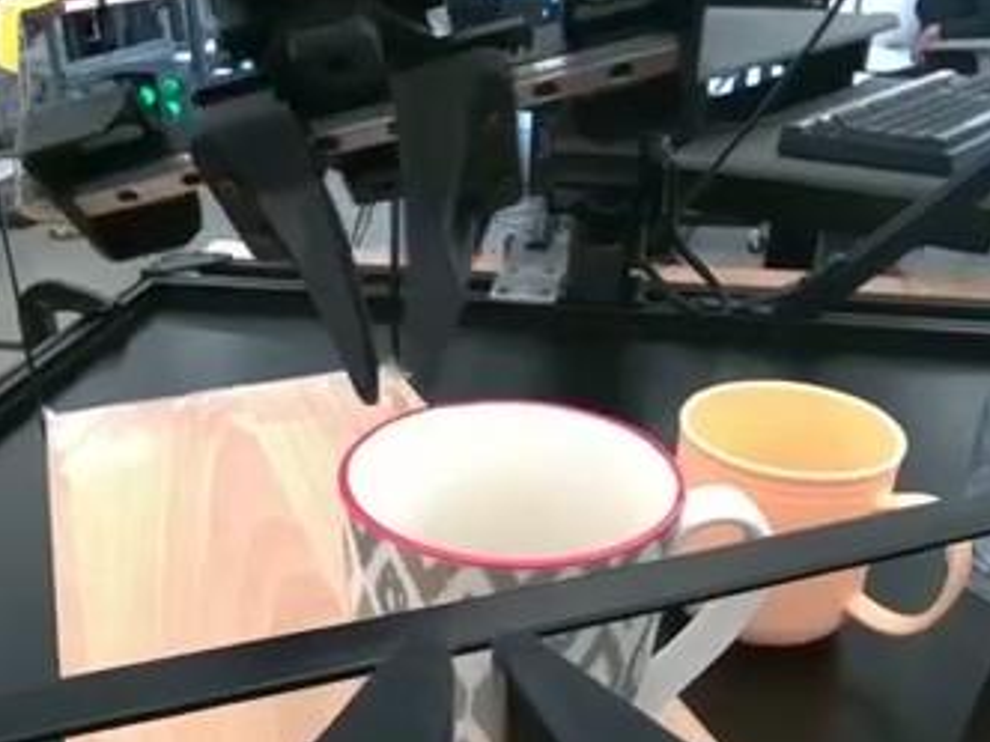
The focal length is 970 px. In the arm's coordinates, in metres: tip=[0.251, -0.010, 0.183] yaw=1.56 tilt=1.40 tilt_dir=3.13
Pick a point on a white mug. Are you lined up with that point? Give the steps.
White mug: pixel (511, 519)
Going straight down, the gripper lands: below the picture
Error right in the picture ~ 0.021 m
Error up in the picture ~ 0.120 m
Picture right, in the arm's axes = (cos(yaw), sin(yaw)) = (cos(1.56), sin(1.56)) = (0.011, 1.000)
Picture up, in the arm's axes = (-sin(yaw), cos(yaw)) = (-1.000, 0.011)
Move = error right * picture right + error up * picture up = 0.021 * (0.011, 1.000) + 0.120 * (-1.000, 0.011) = (-0.120, 0.022) m
Target = tip + move = (0.251, -0.010) + (-0.120, 0.022) = (0.131, 0.012) m
Length of the move = sqrt((-0.120)**2 + 0.022**2) = 0.122 m
Lined up (within 0.02 m)? 0.122 >= 0.02, so no
